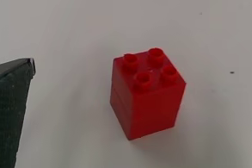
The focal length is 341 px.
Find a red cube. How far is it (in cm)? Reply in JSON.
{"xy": [148, 92], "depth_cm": 16.6}
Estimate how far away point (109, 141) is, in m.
0.182
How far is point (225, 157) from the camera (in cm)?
17.9
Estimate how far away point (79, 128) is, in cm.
18.7
